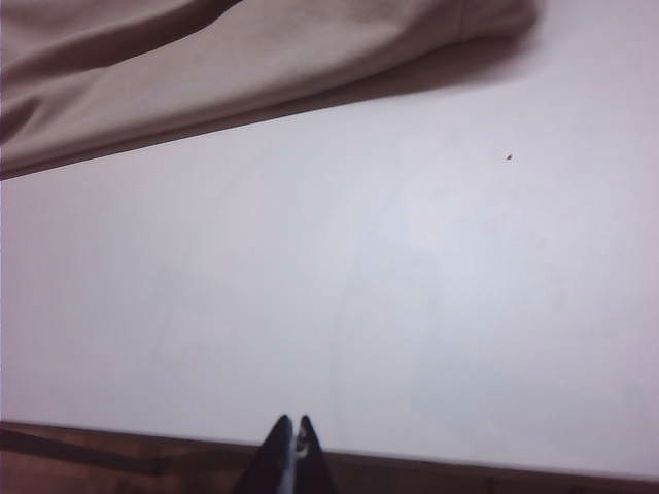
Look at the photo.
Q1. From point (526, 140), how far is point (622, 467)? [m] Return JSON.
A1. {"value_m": 0.124}

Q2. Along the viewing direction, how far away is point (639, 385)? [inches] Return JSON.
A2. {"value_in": 5.4}

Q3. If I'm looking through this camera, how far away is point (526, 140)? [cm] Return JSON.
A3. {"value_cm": 19.5}

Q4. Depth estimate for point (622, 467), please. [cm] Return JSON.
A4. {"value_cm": 12.8}

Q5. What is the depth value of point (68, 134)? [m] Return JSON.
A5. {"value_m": 0.345}

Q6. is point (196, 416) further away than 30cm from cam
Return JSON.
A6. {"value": false}

